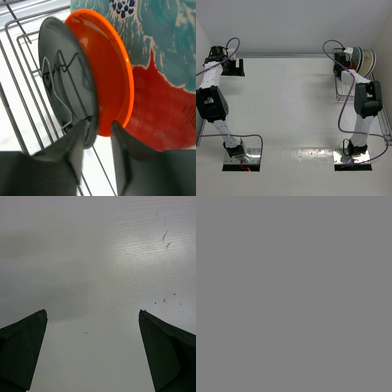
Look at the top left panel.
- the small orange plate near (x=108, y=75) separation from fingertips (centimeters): 5.0
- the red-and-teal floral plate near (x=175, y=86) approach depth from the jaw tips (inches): 0.6
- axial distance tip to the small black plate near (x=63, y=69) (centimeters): 5.4
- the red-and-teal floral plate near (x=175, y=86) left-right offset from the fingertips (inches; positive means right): +2.6
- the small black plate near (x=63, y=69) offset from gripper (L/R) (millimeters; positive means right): -36
